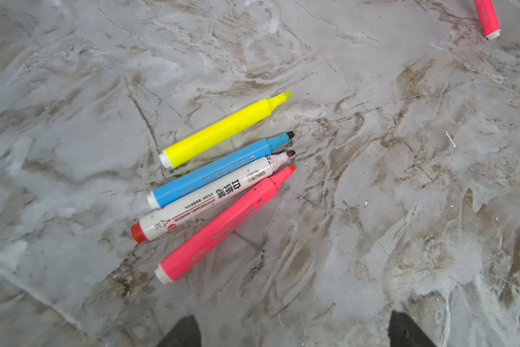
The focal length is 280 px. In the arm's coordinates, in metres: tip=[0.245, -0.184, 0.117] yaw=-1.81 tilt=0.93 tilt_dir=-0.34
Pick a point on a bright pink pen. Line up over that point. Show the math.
Bright pink pen: at (189, 254)
Spot straight below the gripper: (275, 323)
Error right in the image ≈ -0.060 m
Error up in the image ≈ 0.040 m
Image right, in the arm's axes = (cos(yaw), sin(yaw)) = (cos(-1.81), sin(-1.81)) = (-0.237, -0.972)
Image up, in the arm's axes = (-sin(yaw), cos(yaw)) = (0.972, -0.237)
Move = error right * image right + error up * image up = -0.060 * (-0.237, -0.972) + 0.040 * (0.972, -0.237) = (0.053, 0.049) m
New position = tip + move = (0.245, -0.184) + (0.053, 0.049) = (0.298, -0.135) m
Length of the move = sqrt(0.053^2 + 0.049^2) = 0.072 m
Already lined up (within 0.02 m)? 0.072 >= 0.02, so no
